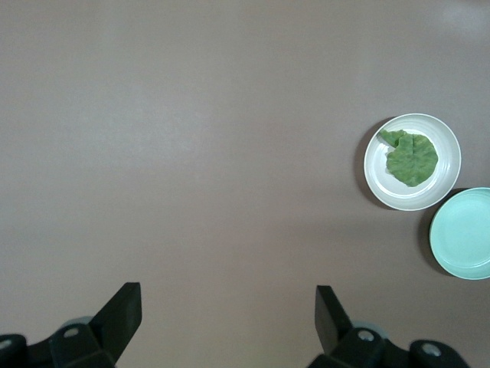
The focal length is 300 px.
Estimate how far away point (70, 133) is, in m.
0.615
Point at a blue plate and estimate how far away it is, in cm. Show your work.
Pixel: (460, 226)
Opposite edges: (459, 192), (459, 277)
Size in pixels = 277 − 192 = 85 px
Real size ≈ 18.3 cm
Distance from the camera = focal length × real size ÷ size in pixels = 300 × 18.3 ÷ 85 = 64.6 cm
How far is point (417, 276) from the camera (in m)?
0.652
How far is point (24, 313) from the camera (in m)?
0.660
